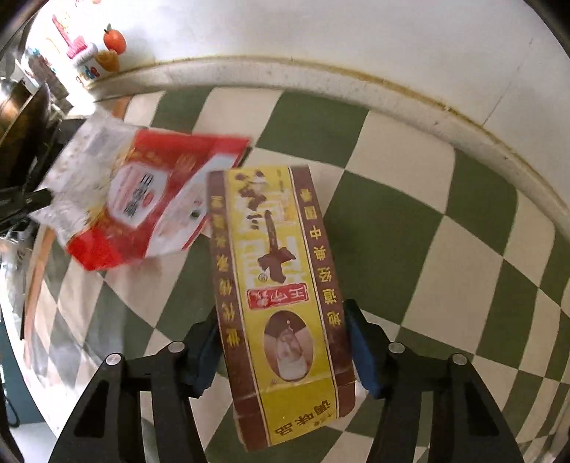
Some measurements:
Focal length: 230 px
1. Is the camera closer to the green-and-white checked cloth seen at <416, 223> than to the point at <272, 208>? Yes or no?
No
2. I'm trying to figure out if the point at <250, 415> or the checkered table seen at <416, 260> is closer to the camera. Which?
The point at <250, 415>
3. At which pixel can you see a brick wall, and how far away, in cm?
No brick wall visible
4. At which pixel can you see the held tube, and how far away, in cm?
Not visible
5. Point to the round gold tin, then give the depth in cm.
Not in frame
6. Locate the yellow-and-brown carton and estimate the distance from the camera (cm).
<280, 289>, 9.7 cm
